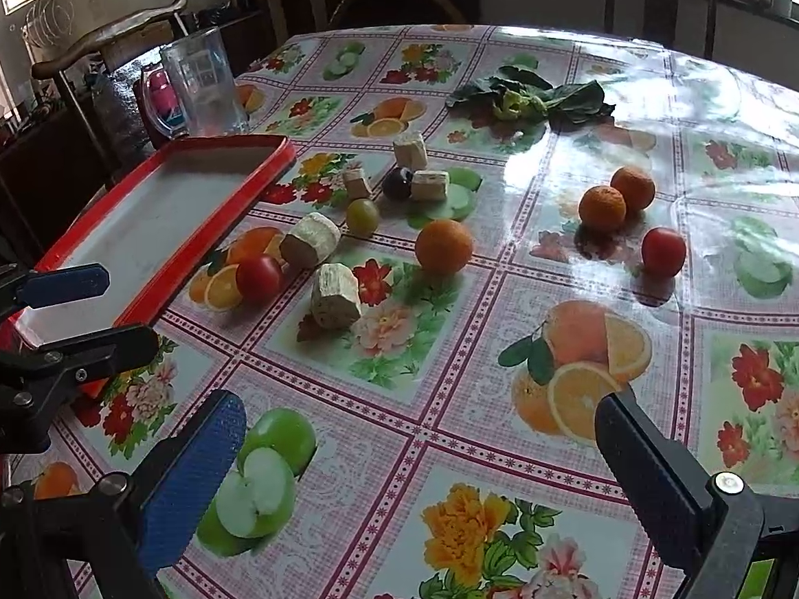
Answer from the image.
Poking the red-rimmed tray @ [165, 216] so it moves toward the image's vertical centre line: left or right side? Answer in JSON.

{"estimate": "left"}

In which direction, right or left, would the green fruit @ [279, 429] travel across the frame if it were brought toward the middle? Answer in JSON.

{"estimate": "right"}

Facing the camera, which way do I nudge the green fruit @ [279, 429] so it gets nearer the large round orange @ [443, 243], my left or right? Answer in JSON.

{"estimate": "left"}

